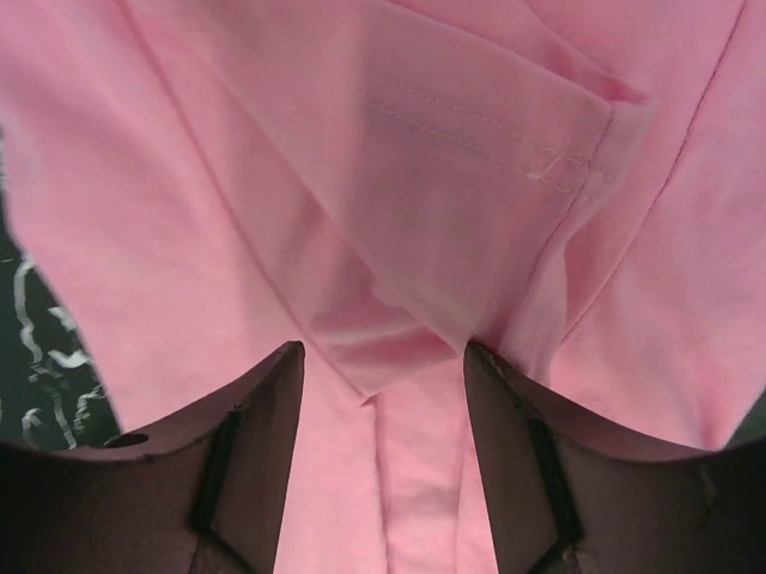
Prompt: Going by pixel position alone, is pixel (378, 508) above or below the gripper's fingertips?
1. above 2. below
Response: 2

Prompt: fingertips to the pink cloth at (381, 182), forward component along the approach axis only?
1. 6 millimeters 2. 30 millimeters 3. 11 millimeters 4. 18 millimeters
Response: 2

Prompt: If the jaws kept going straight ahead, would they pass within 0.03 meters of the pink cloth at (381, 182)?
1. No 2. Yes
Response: 1

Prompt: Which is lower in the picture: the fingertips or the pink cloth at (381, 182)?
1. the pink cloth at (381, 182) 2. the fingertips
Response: 2

